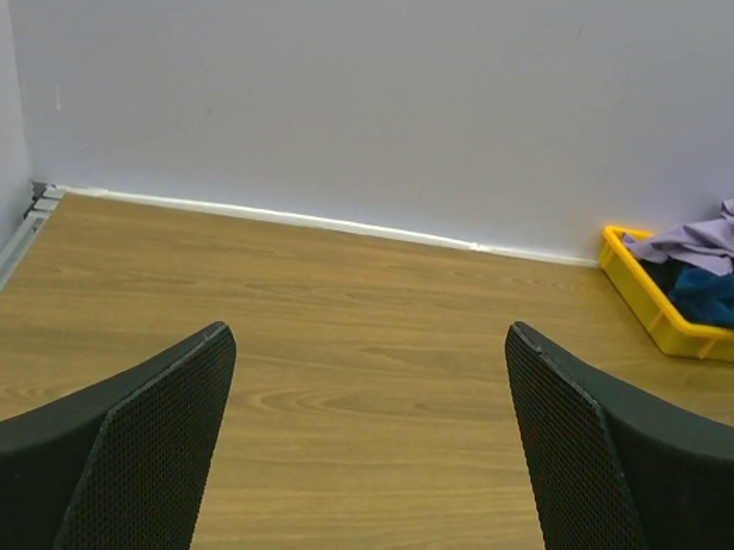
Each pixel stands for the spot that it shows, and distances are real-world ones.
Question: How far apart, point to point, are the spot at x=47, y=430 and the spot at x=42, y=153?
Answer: Approx. 75.2 centimeters

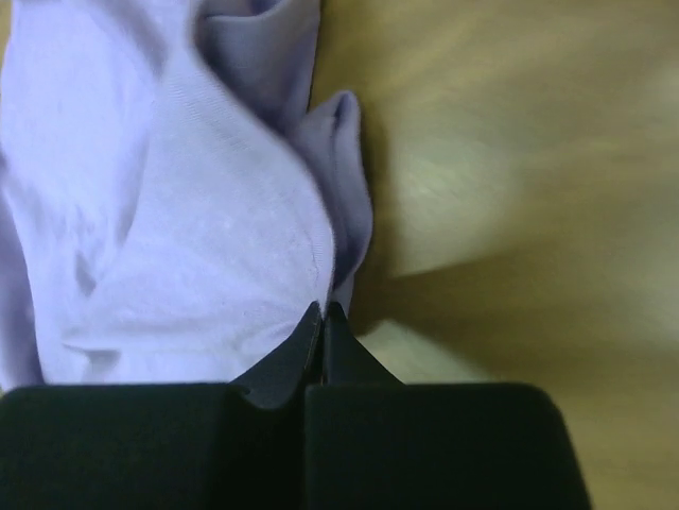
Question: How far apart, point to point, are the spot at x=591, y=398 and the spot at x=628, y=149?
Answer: Approx. 7.1 centimeters

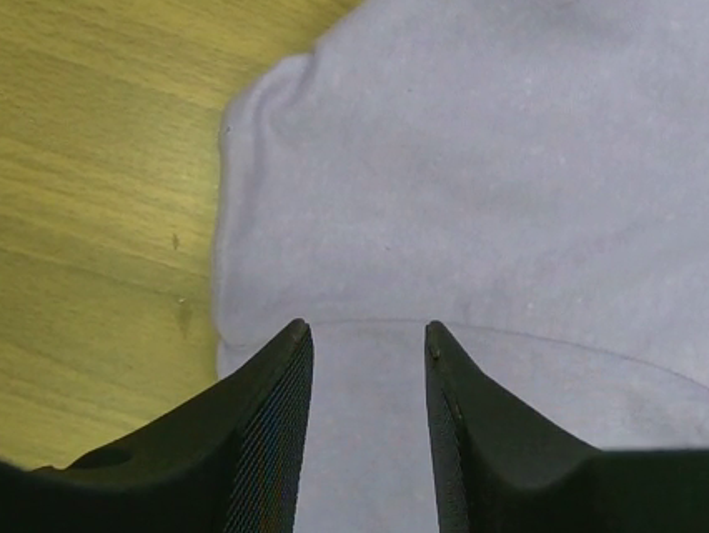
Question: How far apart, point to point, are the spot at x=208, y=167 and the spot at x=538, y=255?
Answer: Approx. 12.3 centimeters

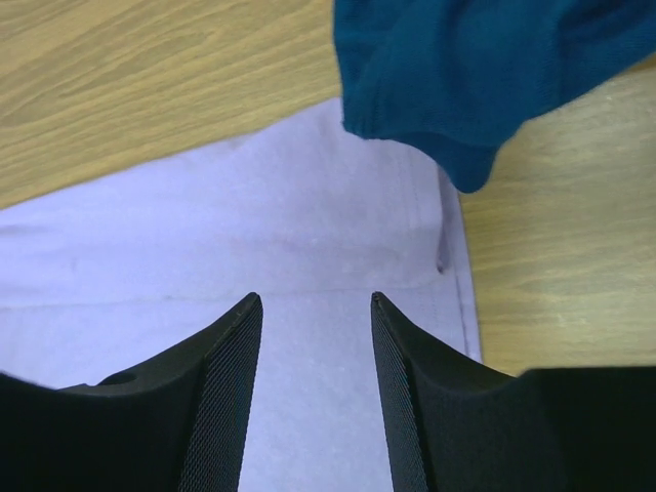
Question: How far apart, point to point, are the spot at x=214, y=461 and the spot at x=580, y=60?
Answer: Approx. 12.7 centimeters

